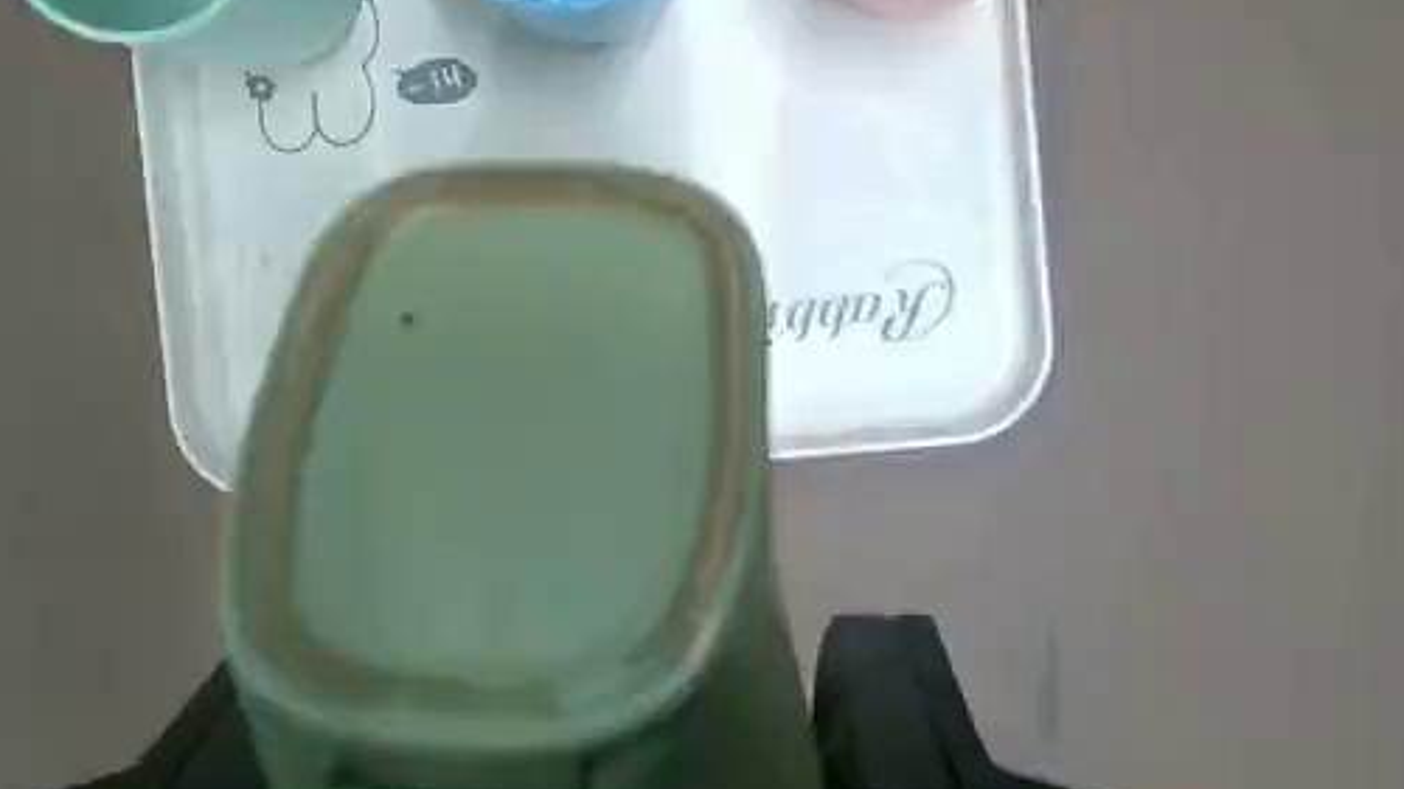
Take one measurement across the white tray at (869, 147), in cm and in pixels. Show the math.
Actual size ≈ 30.9 cm
Edge pixels: (146, 184), (1033, 110)
Apparent size = √((1033 - 146)² + (184 - 110)²) = 890 px
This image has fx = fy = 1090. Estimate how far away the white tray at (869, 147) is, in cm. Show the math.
Distance = focal length × actual size / apparent size = 1090 × 30.9 / 890 = 37.8 cm
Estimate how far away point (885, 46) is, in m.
0.373
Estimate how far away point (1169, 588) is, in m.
0.377
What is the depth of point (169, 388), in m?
0.378
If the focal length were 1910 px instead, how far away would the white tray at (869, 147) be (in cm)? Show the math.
Distance = focal length × actual size / apparent size = 1910 × 30.9 / 890 = 66.3 cm
